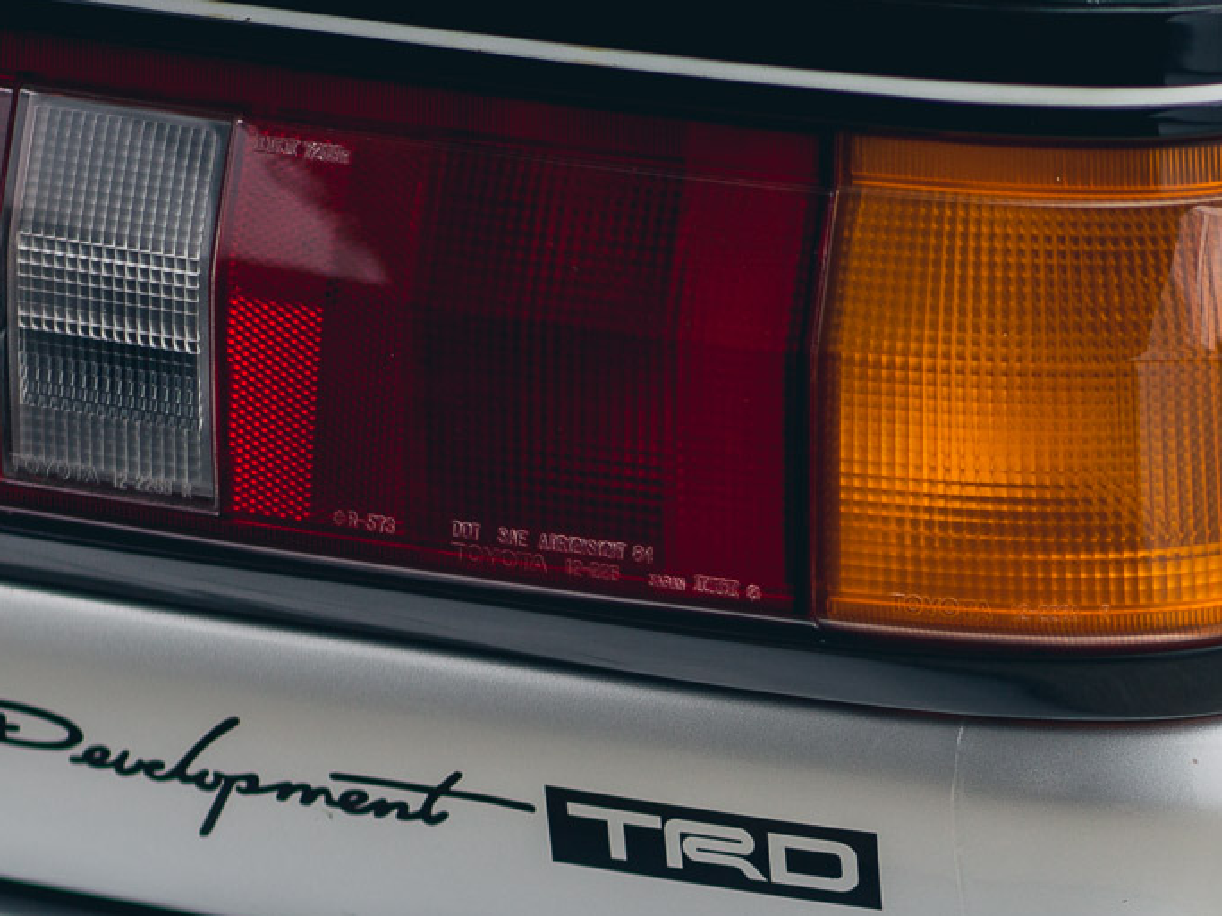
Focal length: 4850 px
What's the depth to the amber turn signal lens at (1111, 389)?
Answer: 110.2 cm.
Estimate the distance between the camera and the clear reverse light lens at (111, 299).
Answer: 112.4 cm.
depth of the surface at (918, 253)
Answer: 109.6 cm.
Can you tell if the surface at (984, 283) is more than 200 cm away from the camera? (Y/N)
Answer: N.
Is the gap between the camera and the red taillight lens at (519, 353) smaller than 52 cm? (Y/N)
Answer: N.
